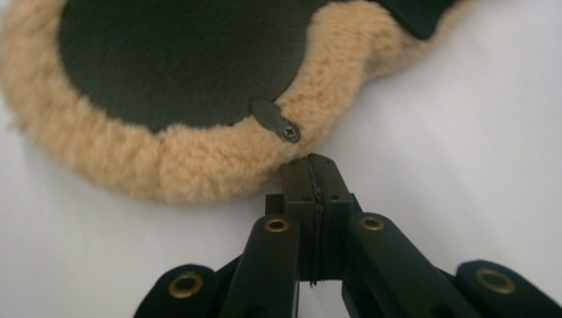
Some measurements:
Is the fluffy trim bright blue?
No, it's tan.
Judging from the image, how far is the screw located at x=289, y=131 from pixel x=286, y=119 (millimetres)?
about 5 millimeters
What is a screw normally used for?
Fastening things together
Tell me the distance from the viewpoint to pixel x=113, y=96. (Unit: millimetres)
about 108 millimeters
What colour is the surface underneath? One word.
White
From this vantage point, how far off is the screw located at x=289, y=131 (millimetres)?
about 110 millimeters
